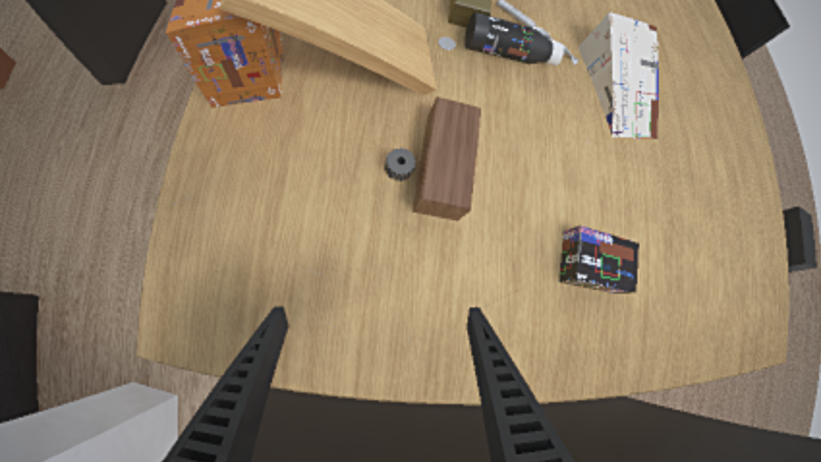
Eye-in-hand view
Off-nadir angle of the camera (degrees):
15
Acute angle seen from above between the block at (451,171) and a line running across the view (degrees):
81
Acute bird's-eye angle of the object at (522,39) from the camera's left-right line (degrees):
4
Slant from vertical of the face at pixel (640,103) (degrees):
60
